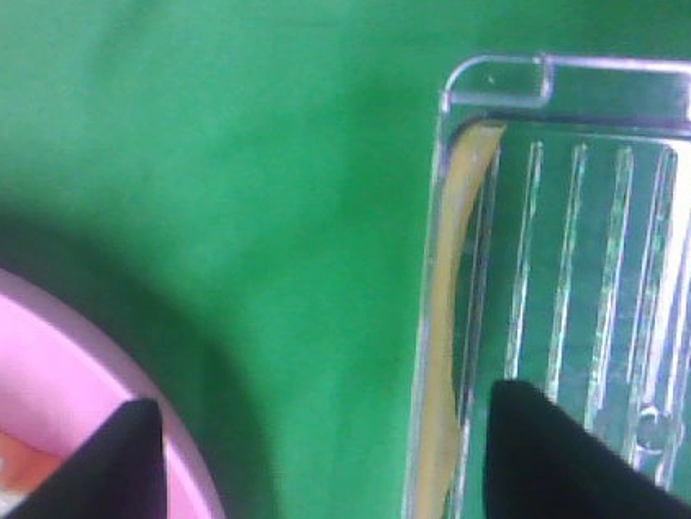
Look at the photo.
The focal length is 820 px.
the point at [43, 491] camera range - 9.0 cm.
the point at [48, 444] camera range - 23.4 cm.
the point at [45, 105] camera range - 22.0 cm.
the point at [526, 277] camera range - 22.6 cm.
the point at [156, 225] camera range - 22.6 cm.
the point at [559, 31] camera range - 21.2 cm.
